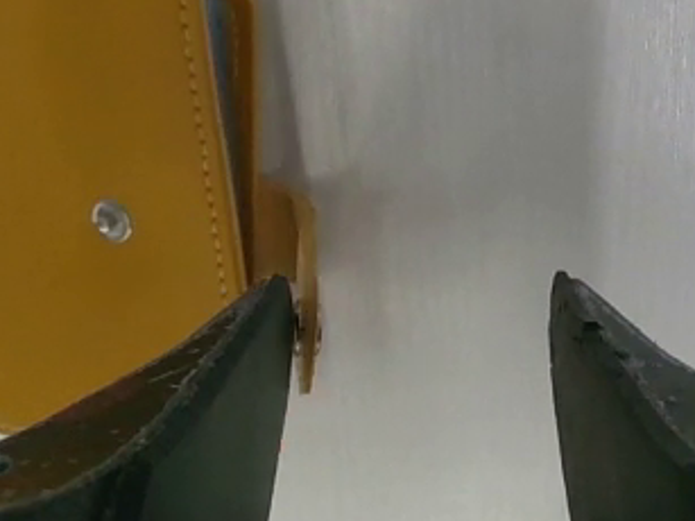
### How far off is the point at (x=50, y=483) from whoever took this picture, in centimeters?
That's 7.3 centimeters.

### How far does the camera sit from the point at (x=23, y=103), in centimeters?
Maybe 17.5 centimeters.

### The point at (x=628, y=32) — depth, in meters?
Close to 0.158 meters.

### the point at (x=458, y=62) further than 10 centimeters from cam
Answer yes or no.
yes

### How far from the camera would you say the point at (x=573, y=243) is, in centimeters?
It's 17.8 centimeters away.

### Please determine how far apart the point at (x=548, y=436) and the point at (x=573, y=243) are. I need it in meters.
Best guess: 0.046 meters.

